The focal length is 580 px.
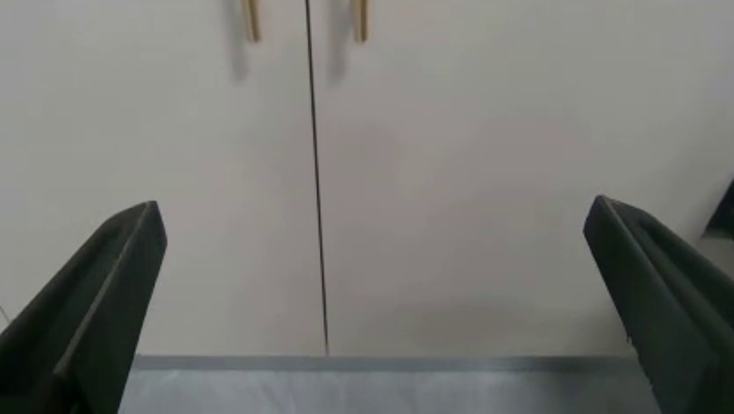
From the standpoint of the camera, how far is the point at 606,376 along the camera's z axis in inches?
32.58

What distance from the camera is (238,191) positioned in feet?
1.70

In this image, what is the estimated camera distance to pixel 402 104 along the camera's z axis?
0.47 metres

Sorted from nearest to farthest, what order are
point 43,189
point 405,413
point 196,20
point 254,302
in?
point 196,20 < point 43,189 < point 254,302 < point 405,413

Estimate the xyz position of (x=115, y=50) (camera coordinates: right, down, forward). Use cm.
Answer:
(-19.0, -11.8, 43.1)

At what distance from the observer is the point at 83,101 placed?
0.46 m

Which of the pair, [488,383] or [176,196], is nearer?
[176,196]

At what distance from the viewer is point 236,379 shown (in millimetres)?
804

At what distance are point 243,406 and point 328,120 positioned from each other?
1.567ft

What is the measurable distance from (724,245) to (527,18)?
0.36 metres

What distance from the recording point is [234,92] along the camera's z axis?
1.500ft

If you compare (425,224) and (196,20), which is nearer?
(196,20)

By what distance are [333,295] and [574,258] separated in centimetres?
24.8

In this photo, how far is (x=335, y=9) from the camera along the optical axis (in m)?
0.42

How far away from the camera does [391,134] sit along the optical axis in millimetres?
487

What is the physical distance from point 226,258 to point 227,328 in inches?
5.04

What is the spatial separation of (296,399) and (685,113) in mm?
579

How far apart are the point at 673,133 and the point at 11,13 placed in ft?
1.73

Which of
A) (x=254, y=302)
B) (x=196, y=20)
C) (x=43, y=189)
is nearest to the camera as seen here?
(x=196, y=20)

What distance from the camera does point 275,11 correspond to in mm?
418

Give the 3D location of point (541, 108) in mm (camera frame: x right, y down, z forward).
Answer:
(140, -79, 477)

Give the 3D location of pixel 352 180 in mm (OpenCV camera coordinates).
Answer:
(-13, -23, 515)

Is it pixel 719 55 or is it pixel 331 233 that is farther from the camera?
pixel 331 233
